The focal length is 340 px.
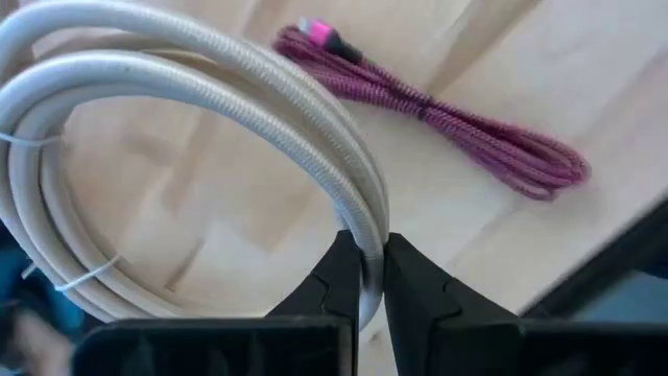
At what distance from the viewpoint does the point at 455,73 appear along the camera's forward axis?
0.550 ft

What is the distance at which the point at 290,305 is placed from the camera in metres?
0.06

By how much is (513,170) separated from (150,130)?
0.21 metres

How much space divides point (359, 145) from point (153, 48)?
55 millimetres

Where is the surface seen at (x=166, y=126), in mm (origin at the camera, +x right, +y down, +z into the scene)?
(-104, -39, 206)

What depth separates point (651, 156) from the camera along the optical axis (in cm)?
16.1

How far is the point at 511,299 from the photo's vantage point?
0.19 metres

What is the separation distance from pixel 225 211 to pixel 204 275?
0.172 ft

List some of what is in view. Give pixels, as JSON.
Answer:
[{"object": "coiled beige braided cable", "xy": [216, 94]}]

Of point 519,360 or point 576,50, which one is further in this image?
point 576,50

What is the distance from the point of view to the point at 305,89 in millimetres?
79

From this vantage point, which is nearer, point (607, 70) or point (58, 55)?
point (58, 55)

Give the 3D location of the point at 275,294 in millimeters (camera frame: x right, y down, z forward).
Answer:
(-41, 68, 224)

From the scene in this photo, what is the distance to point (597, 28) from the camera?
0.15m

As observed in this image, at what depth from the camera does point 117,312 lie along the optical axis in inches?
4.96

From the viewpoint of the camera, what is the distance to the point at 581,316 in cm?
18.8

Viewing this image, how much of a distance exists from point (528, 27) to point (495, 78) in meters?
0.03

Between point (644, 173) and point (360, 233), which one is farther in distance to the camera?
point (644, 173)
